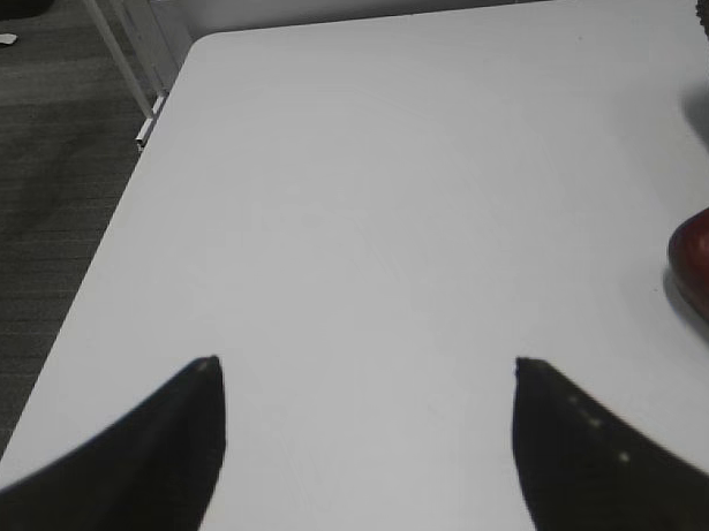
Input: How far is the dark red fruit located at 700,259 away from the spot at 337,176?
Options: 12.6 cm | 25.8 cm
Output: 25.8 cm
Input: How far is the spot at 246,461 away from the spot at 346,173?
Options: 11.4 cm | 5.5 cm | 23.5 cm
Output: 23.5 cm
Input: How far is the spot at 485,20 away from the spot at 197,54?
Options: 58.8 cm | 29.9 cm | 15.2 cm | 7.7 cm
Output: 29.9 cm
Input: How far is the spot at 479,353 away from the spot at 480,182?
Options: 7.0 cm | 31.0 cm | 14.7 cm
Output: 14.7 cm
